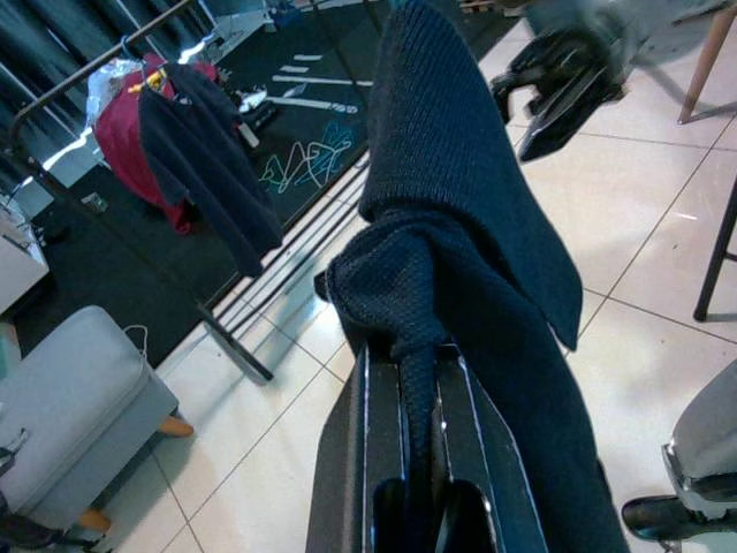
Work out how far point 205,494 is from the camera's viewpoint. I need it in centimetres. Leave out the unit.
Answer: 112.9
Find the distance between the fabric at 462,207 and the camera. I need it in centimetres. Leave out the unit.
Answer: 9.8
I want to know how far point 585,48 is from the fabric at 462,207. I need it in centimetres. Leave out the unit.
Answer: 24.6
